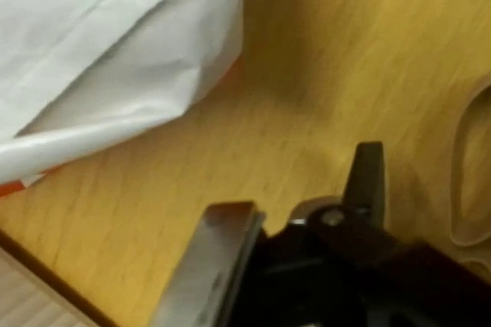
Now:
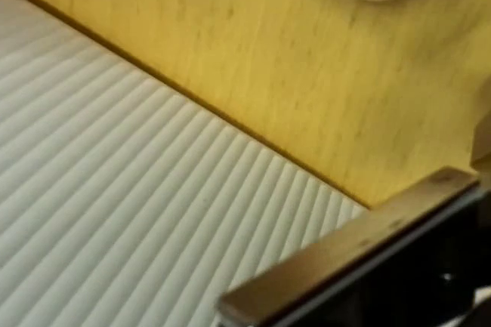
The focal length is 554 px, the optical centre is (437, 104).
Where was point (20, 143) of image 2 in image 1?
out of view
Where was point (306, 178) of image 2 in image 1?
out of view
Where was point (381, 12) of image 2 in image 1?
hidden
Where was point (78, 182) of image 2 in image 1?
out of view
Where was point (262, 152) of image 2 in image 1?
out of view
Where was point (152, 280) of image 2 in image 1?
out of view
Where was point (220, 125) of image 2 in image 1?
out of view
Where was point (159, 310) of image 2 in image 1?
out of view
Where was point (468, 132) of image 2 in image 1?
out of view
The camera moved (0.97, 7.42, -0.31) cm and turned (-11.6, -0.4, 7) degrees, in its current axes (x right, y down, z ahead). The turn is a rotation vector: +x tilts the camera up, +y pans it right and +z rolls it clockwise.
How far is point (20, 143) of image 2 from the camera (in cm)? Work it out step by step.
Match in image 1: out of view, so can't triangulate
Depth ≈ 18.0 cm
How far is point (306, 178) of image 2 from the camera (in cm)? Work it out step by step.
Match in image 1: out of view, so can't triangulate
Depth ≈ 25.5 cm
